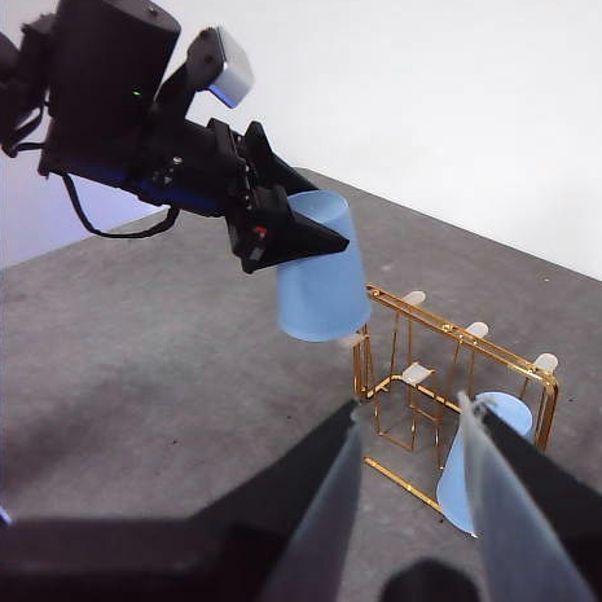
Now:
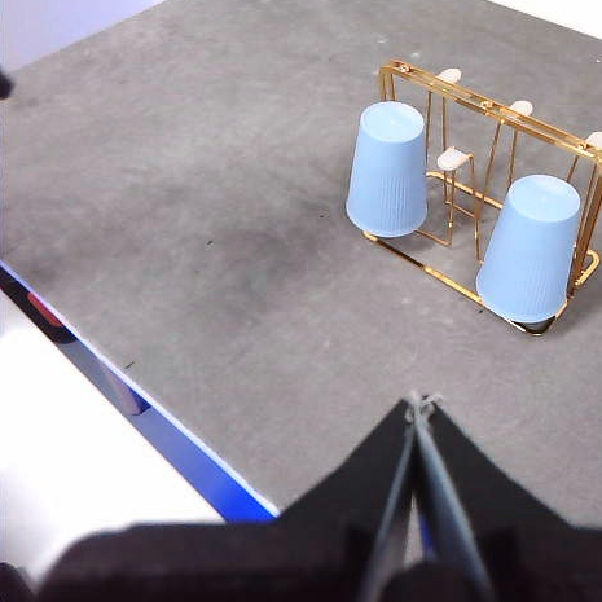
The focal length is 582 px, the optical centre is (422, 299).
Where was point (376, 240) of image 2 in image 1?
hidden
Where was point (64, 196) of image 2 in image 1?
[35, 390]
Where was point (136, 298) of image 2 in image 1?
[91, 501]
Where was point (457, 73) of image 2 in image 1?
[422, 295]
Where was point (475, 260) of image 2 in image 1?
[436, 466]
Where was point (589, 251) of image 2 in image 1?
hidden
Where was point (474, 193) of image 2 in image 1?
[436, 397]
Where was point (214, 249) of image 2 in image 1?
[177, 449]
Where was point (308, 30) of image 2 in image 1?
hidden
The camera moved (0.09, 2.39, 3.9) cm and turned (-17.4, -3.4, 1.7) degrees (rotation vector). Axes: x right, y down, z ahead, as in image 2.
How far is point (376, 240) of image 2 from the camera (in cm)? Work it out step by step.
Same point in image 1: hidden, so can't triangulate
Estimated depth ≈ 61.9 cm
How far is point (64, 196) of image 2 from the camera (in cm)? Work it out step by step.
Same point in image 1: (35, 390)
Lens distortion: small
Without the rotation = (35, 390) rotated by (17.4, 3.4, -1.7) degrees = (84, 222)
Shift in y = 222 - 196 = 26 px
Pixels from centre = 222 - 299 = -77 px
Depth = (focal length · move down - pixels from centre · move ahead) / shift = (582 · 2.39 - (-77) · 3.9) / 26 = (1390.98 - (-300.3)) / 26 = 1691.28 / 26 = 65.0 cm
